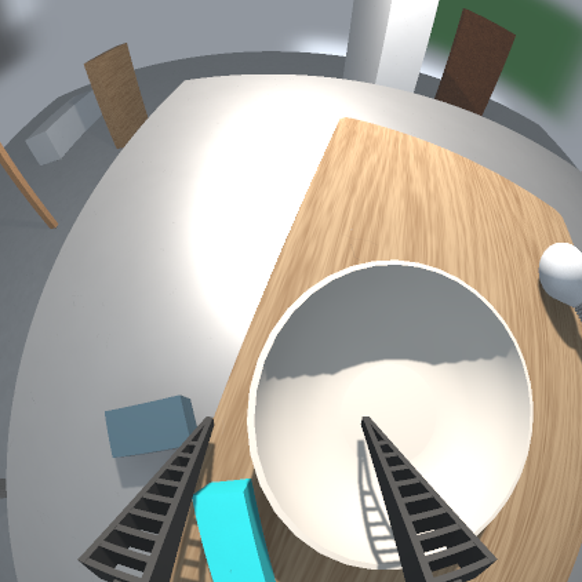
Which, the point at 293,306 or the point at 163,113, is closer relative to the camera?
the point at 293,306

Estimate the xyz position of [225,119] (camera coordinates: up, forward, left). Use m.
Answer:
(0.220, 0.299, 0.082)

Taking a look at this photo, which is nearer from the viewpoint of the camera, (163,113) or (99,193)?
(99,193)

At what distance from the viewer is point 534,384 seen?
15.1 centimetres

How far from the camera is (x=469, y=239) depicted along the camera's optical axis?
216mm

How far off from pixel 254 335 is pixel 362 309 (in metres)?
0.066

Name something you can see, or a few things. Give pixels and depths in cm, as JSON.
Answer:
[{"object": "bowl", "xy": [399, 377], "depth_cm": 15.2}, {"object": "block", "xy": [151, 426], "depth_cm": 11.9}, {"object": "bulb", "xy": [568, 280], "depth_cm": 15.5}]

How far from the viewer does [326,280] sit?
5.29 inches

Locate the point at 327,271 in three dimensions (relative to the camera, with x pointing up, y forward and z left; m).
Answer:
(0.014, 0.190, -0.025)

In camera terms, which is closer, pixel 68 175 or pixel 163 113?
pixel 163 113

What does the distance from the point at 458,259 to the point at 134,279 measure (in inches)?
10.19

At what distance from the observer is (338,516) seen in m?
0.100

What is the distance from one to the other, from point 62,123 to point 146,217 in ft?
8.695

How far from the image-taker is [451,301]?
147 millimetres

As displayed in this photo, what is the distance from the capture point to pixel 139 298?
0.174 m

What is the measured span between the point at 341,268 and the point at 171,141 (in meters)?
0.254

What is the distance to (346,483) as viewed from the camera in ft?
0.390

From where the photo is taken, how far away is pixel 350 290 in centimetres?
14.7
